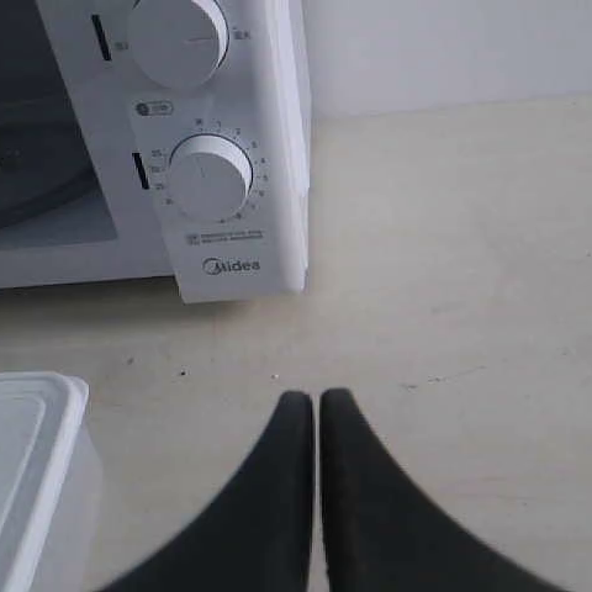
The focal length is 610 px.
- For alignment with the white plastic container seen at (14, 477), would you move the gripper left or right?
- Left.
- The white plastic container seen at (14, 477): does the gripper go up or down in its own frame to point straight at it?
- Down.
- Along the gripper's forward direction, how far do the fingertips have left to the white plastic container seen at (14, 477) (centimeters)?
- 10.6 centimeters.
